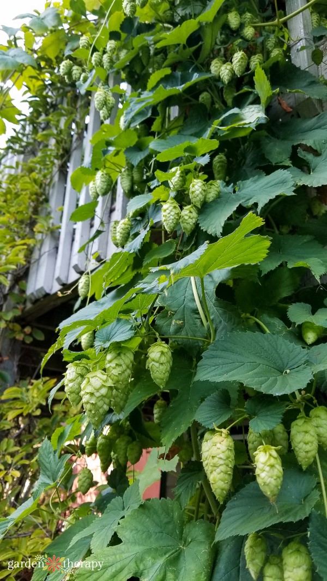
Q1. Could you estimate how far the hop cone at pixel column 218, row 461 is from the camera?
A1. It's roughly 18.6 inches from the lens.

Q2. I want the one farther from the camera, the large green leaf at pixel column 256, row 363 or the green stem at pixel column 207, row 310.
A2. The green stem, I'd say.

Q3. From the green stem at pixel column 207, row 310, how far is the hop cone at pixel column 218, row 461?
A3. Close to 6.5 inches.

